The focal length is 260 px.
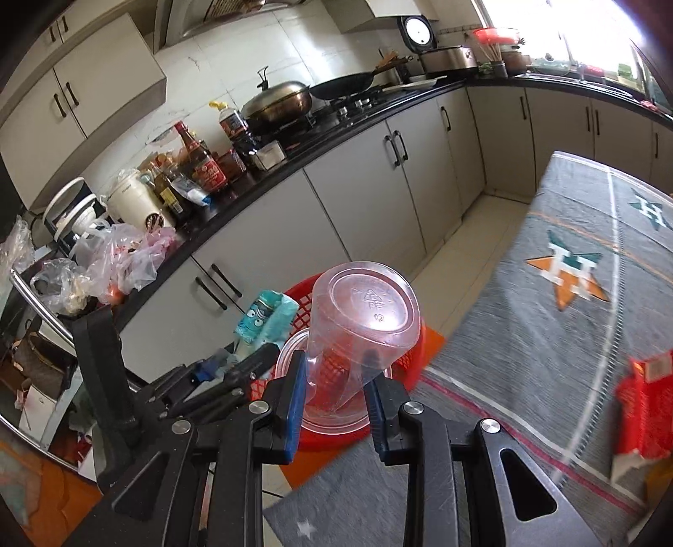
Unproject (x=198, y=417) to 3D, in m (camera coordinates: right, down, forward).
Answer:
(-0.079, 0.075, 0.125)

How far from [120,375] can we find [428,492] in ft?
0.473

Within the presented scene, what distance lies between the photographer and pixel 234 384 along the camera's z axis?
154 mm

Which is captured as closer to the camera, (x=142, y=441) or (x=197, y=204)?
(x=142, y=441)

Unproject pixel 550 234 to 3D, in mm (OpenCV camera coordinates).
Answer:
(250, -63, 210)

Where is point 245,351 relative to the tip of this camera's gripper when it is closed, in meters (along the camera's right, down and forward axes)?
(-0.074, 0.015, 0.076)

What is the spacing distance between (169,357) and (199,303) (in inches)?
7.80

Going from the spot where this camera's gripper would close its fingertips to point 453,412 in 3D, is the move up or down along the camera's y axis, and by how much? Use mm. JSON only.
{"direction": "down", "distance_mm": 51}

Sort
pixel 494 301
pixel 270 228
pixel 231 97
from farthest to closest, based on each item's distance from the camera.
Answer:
pixel 231 97
pixel 270 228
pixel 494 301

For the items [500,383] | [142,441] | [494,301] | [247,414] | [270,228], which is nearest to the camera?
[247,414]

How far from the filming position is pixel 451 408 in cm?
15.8

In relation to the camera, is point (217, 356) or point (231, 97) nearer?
point (217, 356)

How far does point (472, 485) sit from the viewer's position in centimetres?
5.0

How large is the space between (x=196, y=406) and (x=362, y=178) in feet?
2.738

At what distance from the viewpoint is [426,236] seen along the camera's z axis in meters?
1.149

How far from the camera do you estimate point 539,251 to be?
0.205 metres

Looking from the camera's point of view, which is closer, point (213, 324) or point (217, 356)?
point (217, 356)

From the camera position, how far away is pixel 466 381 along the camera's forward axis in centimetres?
16.6

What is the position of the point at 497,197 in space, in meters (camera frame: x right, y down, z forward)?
(1.076, -0.601, 1.338)

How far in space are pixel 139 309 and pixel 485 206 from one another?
5.745 ft

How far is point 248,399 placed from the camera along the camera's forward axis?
0.456 ft

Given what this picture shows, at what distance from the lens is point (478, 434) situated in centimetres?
6.0

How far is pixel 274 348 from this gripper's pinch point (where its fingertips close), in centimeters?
8.8

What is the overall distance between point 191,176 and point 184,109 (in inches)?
16.11

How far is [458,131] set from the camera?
102.1 centimetres

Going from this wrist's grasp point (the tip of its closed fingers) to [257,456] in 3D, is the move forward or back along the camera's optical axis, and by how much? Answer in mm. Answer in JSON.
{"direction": "back", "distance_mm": 66}

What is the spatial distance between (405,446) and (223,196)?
789mm
